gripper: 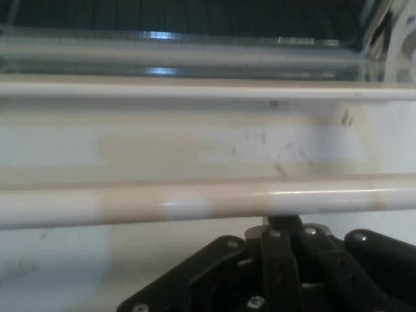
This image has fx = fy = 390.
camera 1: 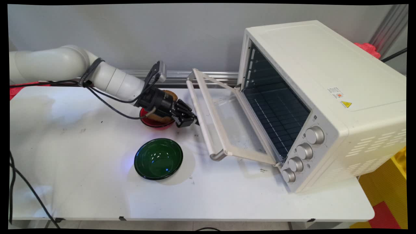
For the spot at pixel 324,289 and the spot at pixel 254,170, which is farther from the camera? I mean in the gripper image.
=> The spot at pixel 254,170
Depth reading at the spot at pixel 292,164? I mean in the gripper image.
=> 386 millimeters
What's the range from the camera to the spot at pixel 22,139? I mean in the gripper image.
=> 357 millimeters
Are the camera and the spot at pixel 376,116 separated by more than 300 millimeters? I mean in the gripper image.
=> Yes
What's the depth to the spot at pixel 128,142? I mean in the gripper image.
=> 373 millimeters
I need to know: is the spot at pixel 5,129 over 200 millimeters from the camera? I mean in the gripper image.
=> Yes
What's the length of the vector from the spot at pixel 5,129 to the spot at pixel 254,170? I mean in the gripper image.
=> 233 millimeters
